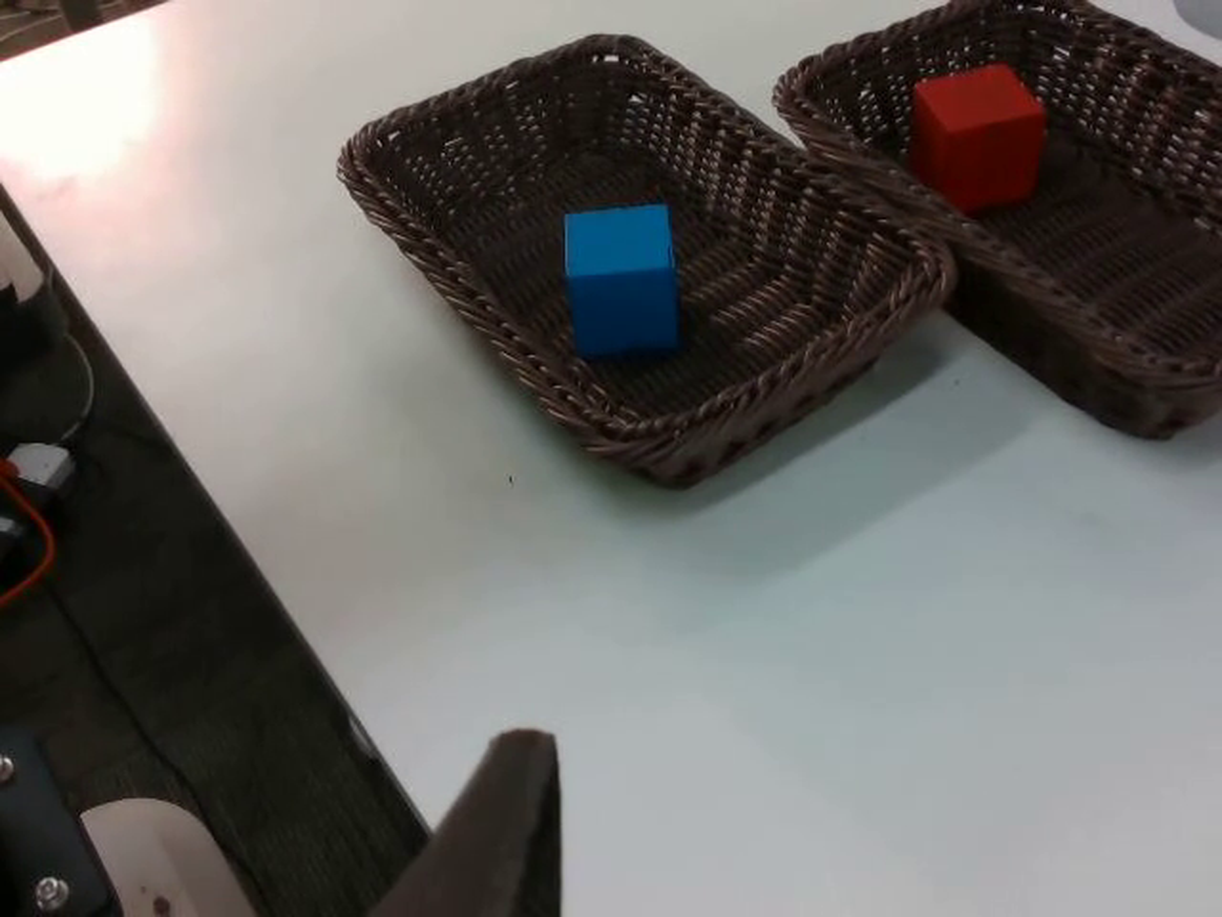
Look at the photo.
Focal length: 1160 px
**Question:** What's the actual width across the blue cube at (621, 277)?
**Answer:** 4.9 centimetres.

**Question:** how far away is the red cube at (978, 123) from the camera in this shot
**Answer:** 57.0 centimetres.

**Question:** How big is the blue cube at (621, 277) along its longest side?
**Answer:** 6.8 centimetres.

